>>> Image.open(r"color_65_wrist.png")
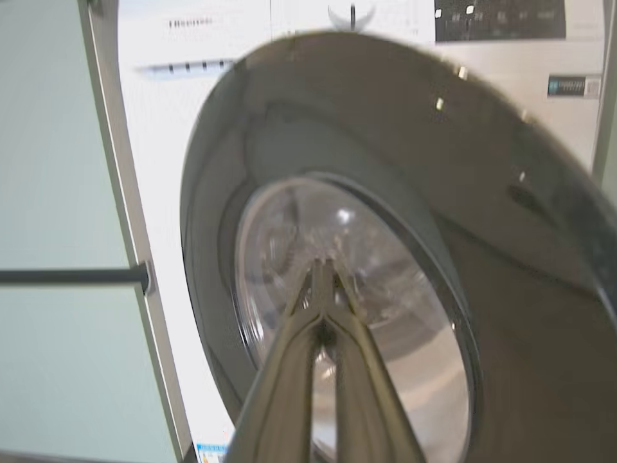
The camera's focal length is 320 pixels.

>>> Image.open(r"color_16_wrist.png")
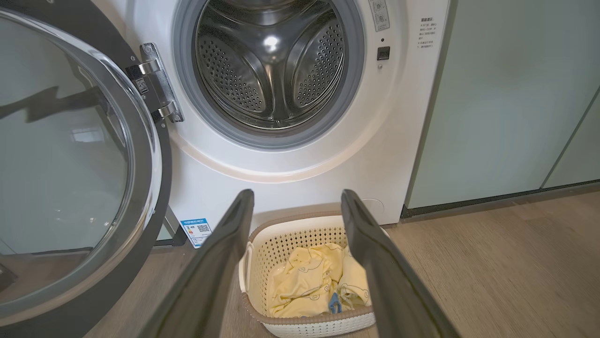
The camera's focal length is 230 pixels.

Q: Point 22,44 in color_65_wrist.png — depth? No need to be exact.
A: That's 0.39 m.
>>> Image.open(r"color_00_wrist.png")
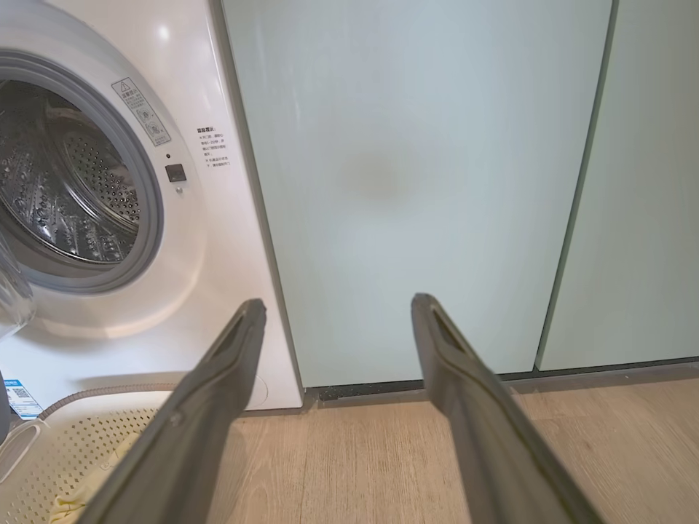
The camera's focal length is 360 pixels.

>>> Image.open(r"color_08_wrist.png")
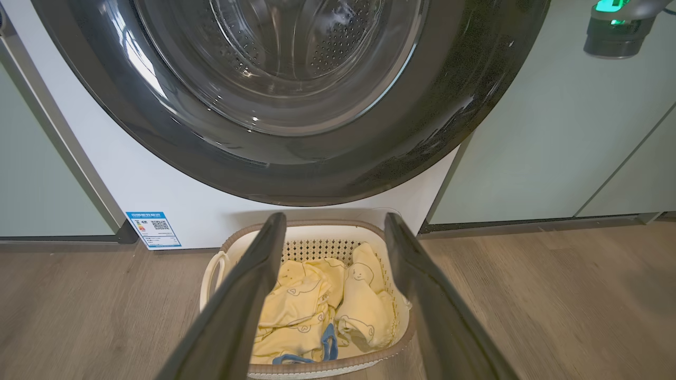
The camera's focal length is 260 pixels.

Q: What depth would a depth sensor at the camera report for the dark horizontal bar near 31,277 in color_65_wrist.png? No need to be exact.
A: 0.51 m.
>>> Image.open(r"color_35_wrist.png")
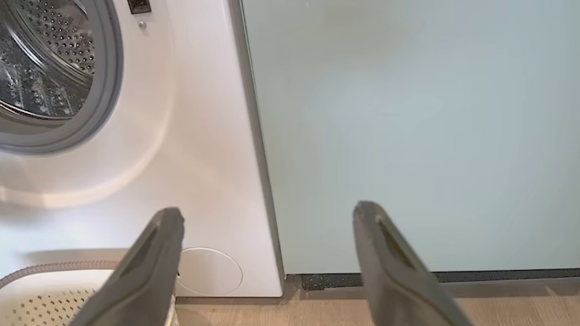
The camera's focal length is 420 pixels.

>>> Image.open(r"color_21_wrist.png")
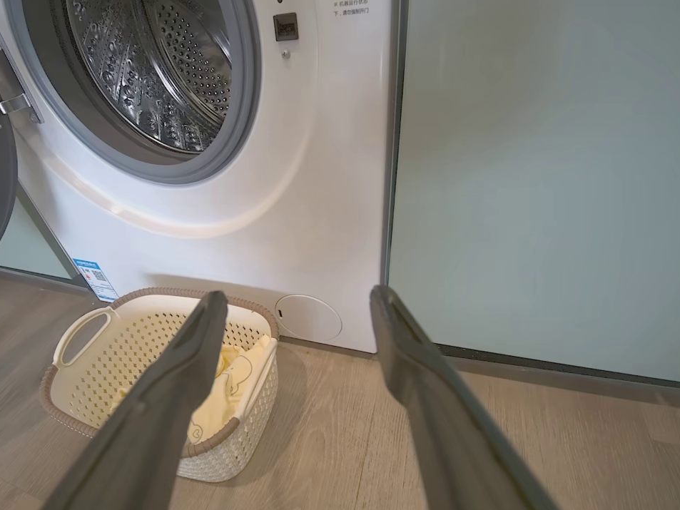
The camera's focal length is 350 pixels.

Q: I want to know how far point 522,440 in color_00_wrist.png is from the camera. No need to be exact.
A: Somewhere near 0.07 m.
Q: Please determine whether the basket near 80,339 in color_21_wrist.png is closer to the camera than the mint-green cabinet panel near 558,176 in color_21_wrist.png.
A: No
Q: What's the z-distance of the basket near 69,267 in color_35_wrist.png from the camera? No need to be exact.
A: Approximately 0.60 m.
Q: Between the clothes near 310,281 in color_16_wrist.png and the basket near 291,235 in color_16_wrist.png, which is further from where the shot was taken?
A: The basket sits farther back.
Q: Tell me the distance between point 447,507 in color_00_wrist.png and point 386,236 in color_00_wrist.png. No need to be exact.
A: Roughly 0.42 m in a straight line.
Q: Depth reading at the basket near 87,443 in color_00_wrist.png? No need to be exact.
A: Around 0.61 m.
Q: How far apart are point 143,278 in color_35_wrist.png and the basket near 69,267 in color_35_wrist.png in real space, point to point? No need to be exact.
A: Just about 0.61 m.
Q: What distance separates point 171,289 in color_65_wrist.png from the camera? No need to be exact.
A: Point 171,289 in color_65_wrist.png sits about 0.49 m away.
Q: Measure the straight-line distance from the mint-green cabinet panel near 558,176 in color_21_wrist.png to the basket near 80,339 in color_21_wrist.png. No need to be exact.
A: It comes to 0.62 m.
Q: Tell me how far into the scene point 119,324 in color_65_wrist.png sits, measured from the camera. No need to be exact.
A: It's roughly 0.52 m from the lens.
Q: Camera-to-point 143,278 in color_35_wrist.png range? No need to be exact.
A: Its depth is about 0.09 m.
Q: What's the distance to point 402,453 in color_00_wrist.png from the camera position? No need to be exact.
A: Its depth is about 0.62 m.
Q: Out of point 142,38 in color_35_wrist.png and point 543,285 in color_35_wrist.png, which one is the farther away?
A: Point 543,285 in color_35_wrist.png, I'd say.
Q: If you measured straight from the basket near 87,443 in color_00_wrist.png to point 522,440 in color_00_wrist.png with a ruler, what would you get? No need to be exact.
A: Estimated: 0.79 m.
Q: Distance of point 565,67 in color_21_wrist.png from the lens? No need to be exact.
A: The camera is 0.29 m from point 565,67 in color_21_wrist.png.
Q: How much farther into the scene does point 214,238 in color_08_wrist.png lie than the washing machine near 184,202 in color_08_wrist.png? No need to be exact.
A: Looks like 0.08 m.
